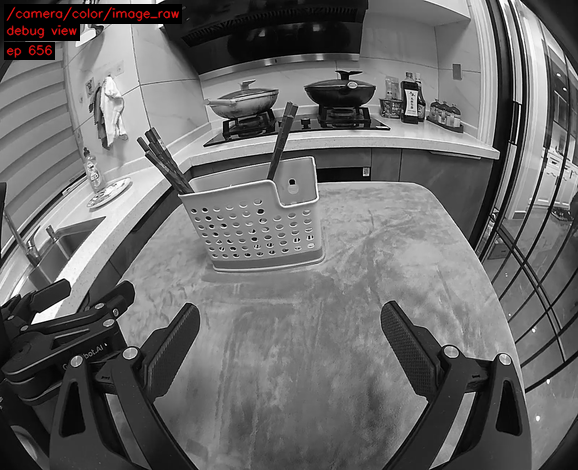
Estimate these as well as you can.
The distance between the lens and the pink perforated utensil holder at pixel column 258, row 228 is 11.6 inches.
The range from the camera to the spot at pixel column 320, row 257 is 13.4 inches.
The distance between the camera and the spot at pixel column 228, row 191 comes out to 10.2 inches.
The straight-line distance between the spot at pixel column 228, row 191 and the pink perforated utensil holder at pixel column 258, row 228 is 2.6 inches.
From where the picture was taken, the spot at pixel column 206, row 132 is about 44.0 inches away.
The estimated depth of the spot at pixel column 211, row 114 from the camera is 45.1 inches.
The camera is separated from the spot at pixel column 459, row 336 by 7.9 inches.
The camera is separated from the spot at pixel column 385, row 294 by 10.8 inches.
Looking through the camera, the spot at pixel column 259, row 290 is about 12.4 inches away.
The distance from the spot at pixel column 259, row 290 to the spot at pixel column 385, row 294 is 6.9 inches.
